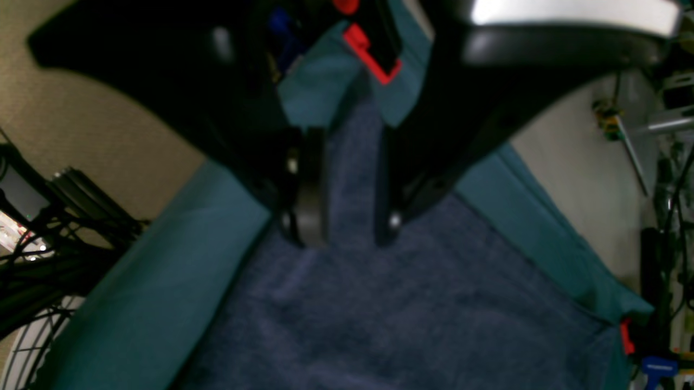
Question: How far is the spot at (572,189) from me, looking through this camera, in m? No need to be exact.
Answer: Looks like 0.43m.

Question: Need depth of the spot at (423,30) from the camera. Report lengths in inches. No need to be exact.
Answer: About 11in.

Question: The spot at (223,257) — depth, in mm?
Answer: Estimated at 169mm.

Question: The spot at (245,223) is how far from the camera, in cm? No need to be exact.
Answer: Maybe 18cm.

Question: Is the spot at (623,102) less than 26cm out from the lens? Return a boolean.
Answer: false

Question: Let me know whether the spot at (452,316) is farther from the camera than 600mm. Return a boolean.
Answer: false

